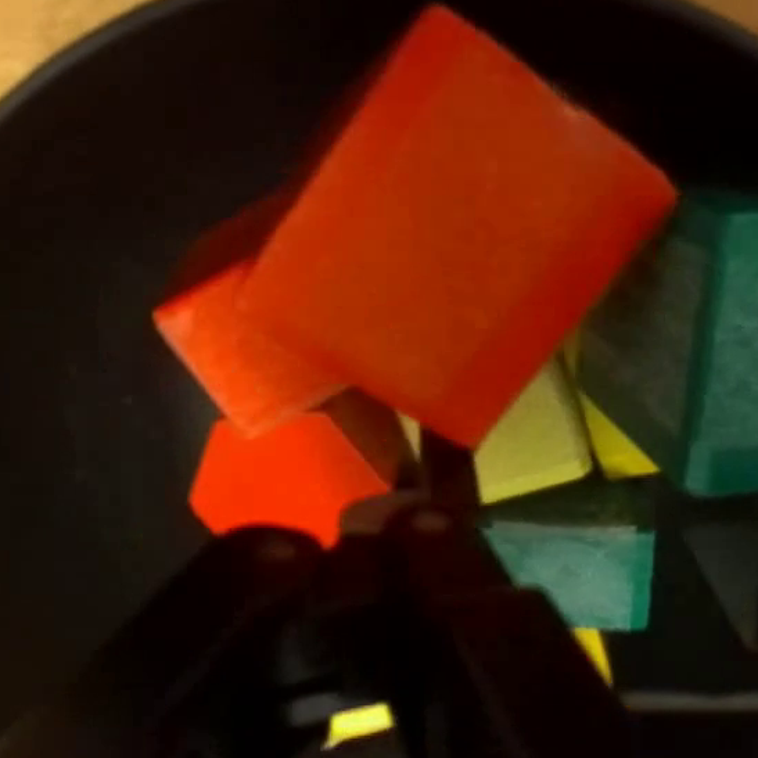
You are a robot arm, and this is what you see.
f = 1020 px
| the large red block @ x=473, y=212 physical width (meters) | 0.04 |
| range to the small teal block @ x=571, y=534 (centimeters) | 17 |
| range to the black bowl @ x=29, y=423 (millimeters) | 190 |
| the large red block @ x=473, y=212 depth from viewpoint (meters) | 0.12 |
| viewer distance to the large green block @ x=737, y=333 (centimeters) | 13 |
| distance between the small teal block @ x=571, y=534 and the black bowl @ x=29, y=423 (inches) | 4 |
